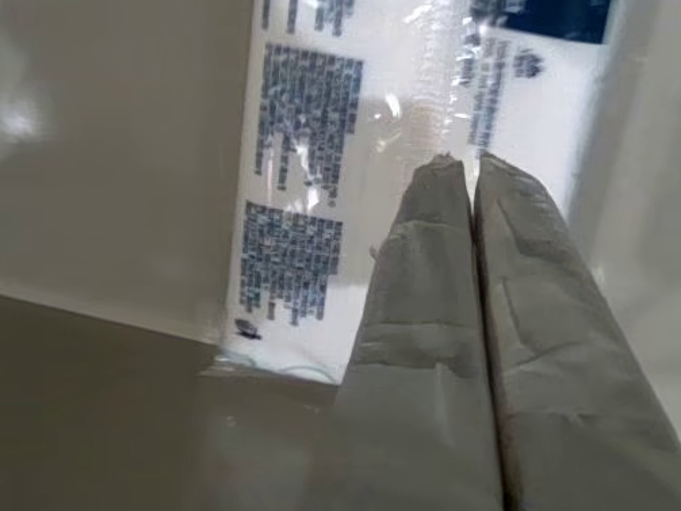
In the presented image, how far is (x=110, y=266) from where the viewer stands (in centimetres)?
34.1

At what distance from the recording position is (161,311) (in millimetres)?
343

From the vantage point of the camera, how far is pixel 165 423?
11.51 inches

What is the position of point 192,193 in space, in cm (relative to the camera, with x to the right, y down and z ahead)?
(-5.3, -2.3, 32.5)

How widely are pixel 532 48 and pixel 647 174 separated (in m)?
0.080

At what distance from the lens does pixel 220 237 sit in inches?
12.93

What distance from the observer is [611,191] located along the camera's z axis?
30.6cm

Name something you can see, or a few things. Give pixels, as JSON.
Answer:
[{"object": "pack", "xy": [363, 3]}]

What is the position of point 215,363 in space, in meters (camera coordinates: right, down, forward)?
(-0.045, 0.040, 0.328)

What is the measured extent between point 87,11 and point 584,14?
0.549 ft

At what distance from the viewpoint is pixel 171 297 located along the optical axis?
34.1 cm

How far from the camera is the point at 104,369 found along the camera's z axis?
1.031 feet

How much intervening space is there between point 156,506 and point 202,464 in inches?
0.90

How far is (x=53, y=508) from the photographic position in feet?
0.818

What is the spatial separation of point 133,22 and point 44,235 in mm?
90
